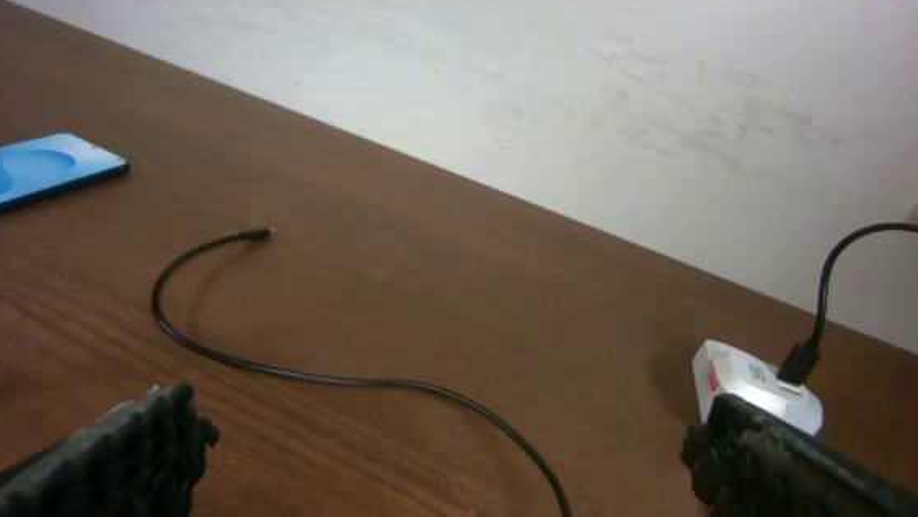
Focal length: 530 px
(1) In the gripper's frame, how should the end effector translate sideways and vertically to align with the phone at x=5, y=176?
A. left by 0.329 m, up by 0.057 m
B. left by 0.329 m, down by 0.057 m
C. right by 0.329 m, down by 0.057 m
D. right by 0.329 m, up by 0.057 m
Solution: B
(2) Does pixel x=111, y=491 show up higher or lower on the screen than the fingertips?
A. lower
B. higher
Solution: A
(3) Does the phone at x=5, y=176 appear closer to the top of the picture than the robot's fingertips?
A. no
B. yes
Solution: B
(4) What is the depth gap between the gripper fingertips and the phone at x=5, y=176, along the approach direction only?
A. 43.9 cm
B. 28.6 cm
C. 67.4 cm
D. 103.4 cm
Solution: B
